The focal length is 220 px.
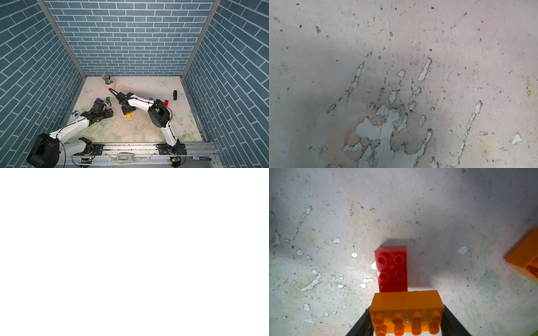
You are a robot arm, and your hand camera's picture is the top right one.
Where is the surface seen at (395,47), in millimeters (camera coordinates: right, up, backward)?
(-5, 22, -145)

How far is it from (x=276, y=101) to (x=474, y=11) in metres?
0.140

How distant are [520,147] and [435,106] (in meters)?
0.070

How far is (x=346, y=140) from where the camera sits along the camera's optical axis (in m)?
0.133

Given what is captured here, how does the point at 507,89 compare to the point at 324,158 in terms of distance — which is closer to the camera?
the point at 324,158

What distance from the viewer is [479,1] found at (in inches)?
6.33

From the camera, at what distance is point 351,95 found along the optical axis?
0.137 m

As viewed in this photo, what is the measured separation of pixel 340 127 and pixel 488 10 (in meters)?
0.128

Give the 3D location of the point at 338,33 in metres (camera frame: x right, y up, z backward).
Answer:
(-0.040, 0.029, -0.140)

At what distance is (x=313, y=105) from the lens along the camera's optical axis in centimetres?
13.2

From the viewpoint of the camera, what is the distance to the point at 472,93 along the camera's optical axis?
0.498ft

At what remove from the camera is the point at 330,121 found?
13.3 centimetres

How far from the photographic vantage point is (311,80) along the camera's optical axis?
0.134 metres

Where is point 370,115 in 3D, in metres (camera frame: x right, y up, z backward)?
(-0.020, -0.019, -0.137)

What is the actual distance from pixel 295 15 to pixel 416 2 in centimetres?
7.5

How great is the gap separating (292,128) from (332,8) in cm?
7.1

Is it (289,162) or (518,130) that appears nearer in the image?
(289,162)

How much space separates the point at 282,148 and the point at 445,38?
0.119 m

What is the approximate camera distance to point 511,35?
16.3 cm

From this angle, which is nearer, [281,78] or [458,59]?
[281,78]

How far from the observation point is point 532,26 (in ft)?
0.549
